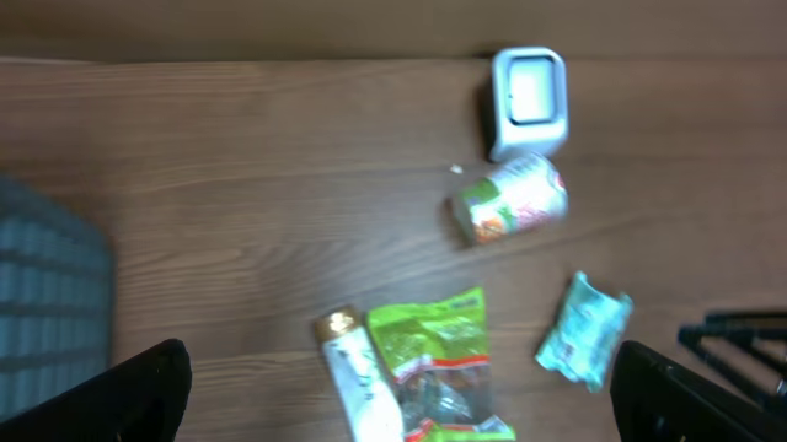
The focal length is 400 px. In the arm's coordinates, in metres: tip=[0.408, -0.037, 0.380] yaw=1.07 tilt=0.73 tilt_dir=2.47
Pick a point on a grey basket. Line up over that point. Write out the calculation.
Grey basket: at (55, 255)
Going straight down, the gripper lands at: (344, 336)
Error right in the image ≈ -0.243 m
Error up in the image ≈ 0.062 m
Image right, in the arm's axes = (cos(yaw), sin(yaw)) = (cos(1.07), sin(1.07)) = (0.480, 0.877)
Image up, in the arm's axes = (-sin(yaw), cos(yaw)) = (-0.877, 0.480)
Move = error right · image right + error up · image up = -0.243 · (0.480, 0.877) + 0.062 · (-0.877, 0.480) = (-0.171, -0.183) m
Goal = tip + move = (0.408, -0.037) + (-0.171, -0.183) = (0.237, -0.220) m
Length of the move = √((-0.171)² + (-0.183)²) = 0.250 m
Lined up before the move (within 0.02 m)? 0.250 ≥ 0.02, so no
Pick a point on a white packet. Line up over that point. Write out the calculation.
White packet: at (574, 354)
Going straight down, the gripper lands at: (344, 336)
Error right in the image ≈ 0.271 m
Error up in the image ≈ -0.018 m
Image right, in the arm's axes = (cos(yaw), sin(yaw)) = (cos(1.07), sin(1.07)) = (0.480, 0.877)
Image up, in the arm's axes = (-sin(yaw), cos(yaw)) = (-0.877, 0.480)
Move = error right · image right + error up · image up = 0.271 · (0.480, 0.877) + (-0.018) · (-0.877, 0.480) = (0.146, 0.229) m
Goal = tip + move = (0.408, -0.037) + (0.146, 0.229) = (0.554, 0.192) m
Length of the move = √(0.146² + 0.229²) = 0.272 m
Lined up before the move (within 0.02 m)? 0.272 ≥ 0.02, so no
